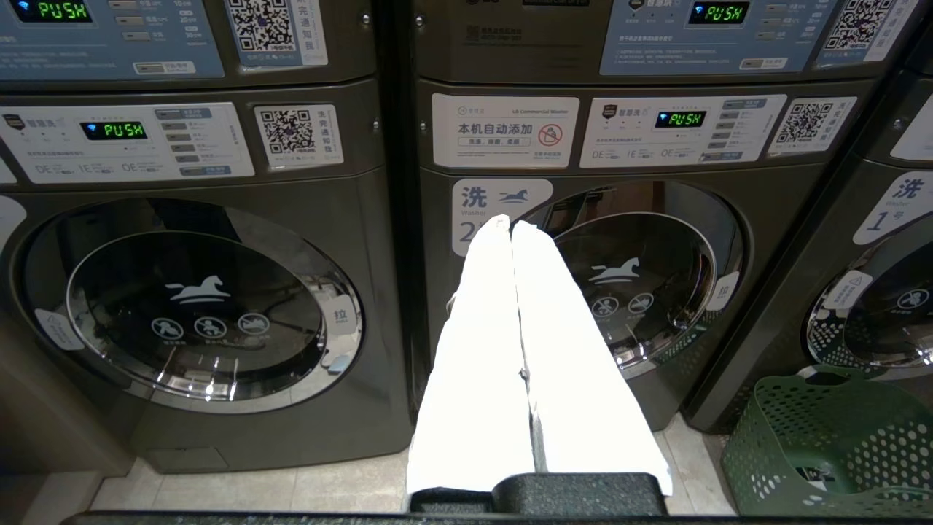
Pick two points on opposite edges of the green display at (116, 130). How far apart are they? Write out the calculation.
Physical size: about 7.3 cm
Endpoints: (84, 131), (144, 130)
Size in pixels = sqrt((144 - 84)^2 + (131 - 130)^2) = 60 px
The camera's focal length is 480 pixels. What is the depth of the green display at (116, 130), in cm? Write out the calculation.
Depth = focal length * physical size / size in pixels = 480 * 7.3 / 60 = 58.4 cm
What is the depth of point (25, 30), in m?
0.512
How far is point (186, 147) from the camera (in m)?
0.623
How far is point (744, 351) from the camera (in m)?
1.113
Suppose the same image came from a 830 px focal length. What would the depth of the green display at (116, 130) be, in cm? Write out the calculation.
Depth = focal length * physical size / size in pixels = 830 * 7.3 / 60 = 101.0 cm
